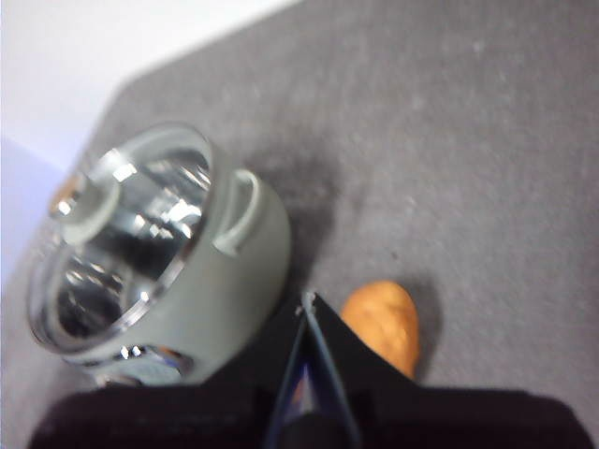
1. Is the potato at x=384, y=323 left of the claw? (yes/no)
No
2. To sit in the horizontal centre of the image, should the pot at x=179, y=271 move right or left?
right
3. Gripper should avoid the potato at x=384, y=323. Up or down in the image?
up
